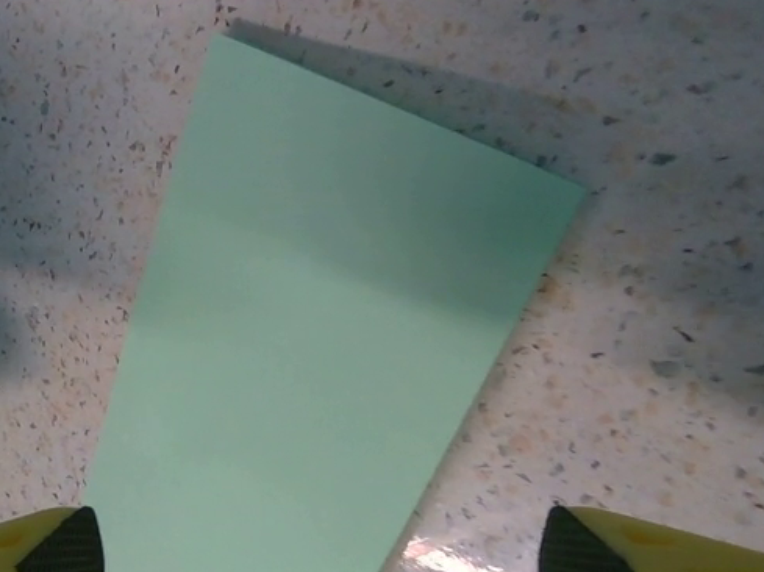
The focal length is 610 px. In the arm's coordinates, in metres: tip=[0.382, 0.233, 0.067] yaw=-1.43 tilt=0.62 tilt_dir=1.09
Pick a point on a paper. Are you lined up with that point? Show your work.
Paper: at (349, 257)
Spot straight below the gripper: (442, 437)
Offset right in the image ≈ -0.023 m
Offset up in the image ≈ 0.042 m
Image right, in the arm's axes = (cos(yaw), sin(yaw)) = (cos(-1.43), sin(-1.43)) = (0.140, -0.990)
Image up, in the arm's axes = (-sin(yaw), cos(yaw)) = (0.990, 0.140)
Move = offset right × image right + offset up × image up = -0.023 × (0.140, -0.990) + 0.042 × (0.990, 0.140) = (0.038, 0.029) m
Target = tip + move = (0.382, 0.233) + (0.038, 0.029) = (0.420, 0.262) m
Distance to move = √(0.038² + 0.029²) = 0.048 m
Lined up (within 0.02 m)? 0.048 ≥ 0.02, so no
